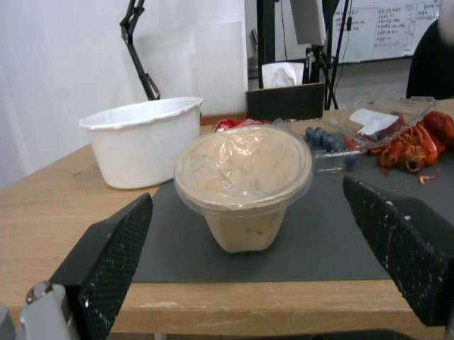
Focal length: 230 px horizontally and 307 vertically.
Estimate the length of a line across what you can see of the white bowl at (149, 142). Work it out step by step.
True size ~ 18.0 cm
Edges: (94, 154), (199, 133)
Size in pixels = sqrt((199 - 94)**2 + (154 - 133)**2) = 107 px
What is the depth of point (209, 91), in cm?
74.5
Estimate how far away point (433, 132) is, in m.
0.389
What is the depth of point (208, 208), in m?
0.176
